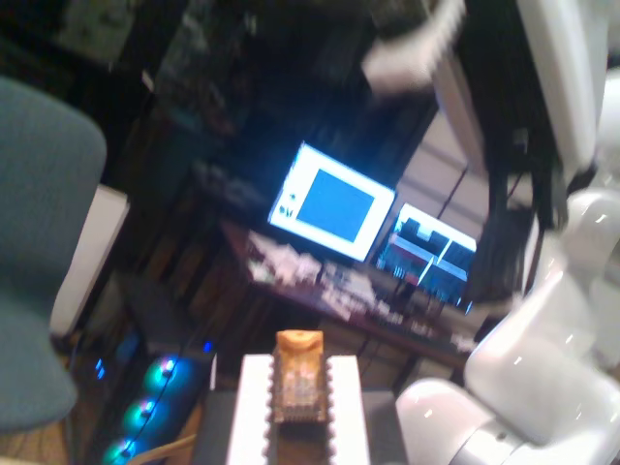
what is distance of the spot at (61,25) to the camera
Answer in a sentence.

The spot at (61,25) lies at roughly 260 centimetres from the camera.

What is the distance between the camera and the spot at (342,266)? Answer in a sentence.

Relative to the camera, the spot at (342,266) sits at a depth of 260 centimetres.

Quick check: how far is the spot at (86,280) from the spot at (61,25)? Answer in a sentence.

A straight line from the spot at (86,280) to the spot at (61,25) would be 112 centimetres long.

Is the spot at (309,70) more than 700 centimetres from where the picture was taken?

Nope.

